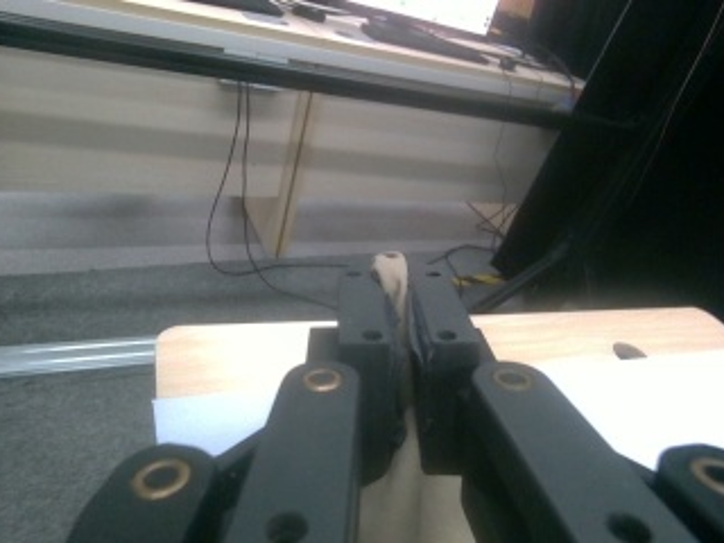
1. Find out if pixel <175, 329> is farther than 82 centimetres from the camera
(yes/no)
No.
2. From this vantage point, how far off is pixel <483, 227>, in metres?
2.290 metres.
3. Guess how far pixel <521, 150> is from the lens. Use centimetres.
179.9 centimetres.
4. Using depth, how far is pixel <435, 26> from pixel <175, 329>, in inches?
68.8 inches.
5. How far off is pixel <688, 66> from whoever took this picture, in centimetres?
131.8 centimetres.
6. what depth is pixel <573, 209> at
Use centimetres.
160.9 centimetres.
